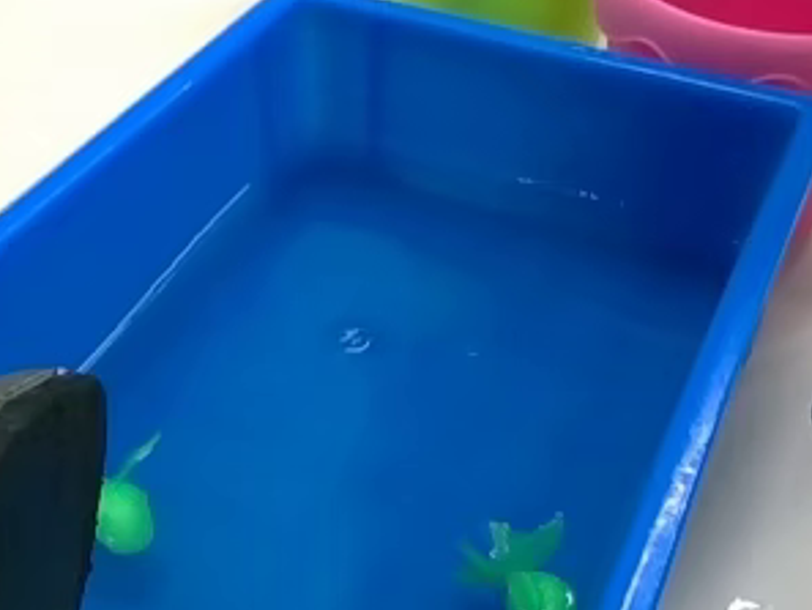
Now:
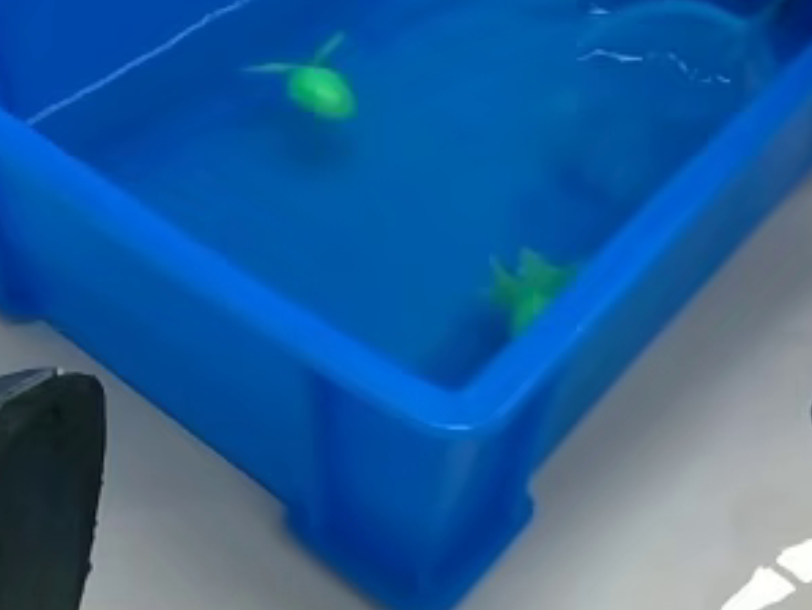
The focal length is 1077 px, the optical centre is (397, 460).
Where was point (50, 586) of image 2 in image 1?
on the gripper
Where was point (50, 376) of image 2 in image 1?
on the gripper
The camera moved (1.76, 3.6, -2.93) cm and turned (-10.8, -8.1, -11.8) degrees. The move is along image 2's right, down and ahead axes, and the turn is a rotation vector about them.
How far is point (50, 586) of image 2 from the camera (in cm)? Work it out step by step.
Match in image 1: it moves with the camera, so can't triangulate
Depth ≈ 8.7 cm
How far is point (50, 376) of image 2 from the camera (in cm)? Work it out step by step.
Match in image 1: it moves with the camera, so can't triangulate
Depth ≈ 8.9 cm
